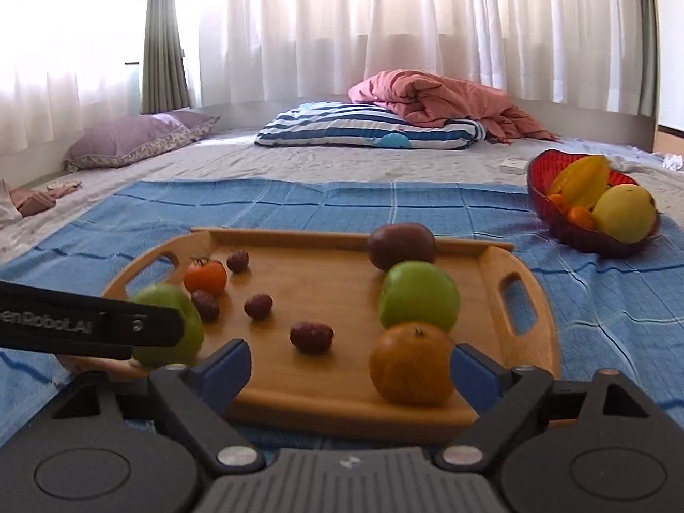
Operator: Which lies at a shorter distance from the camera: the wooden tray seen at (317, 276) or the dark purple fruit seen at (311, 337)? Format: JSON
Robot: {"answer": "dark purple fruit"}
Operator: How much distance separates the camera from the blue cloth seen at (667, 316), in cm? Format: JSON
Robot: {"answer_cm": 28.4}
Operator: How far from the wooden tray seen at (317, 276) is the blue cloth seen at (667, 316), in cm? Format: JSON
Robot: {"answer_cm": 36.0}
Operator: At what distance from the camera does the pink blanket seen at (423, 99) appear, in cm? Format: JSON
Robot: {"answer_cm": 107.8}
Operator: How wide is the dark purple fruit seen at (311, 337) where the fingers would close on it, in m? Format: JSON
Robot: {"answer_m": 0.030}
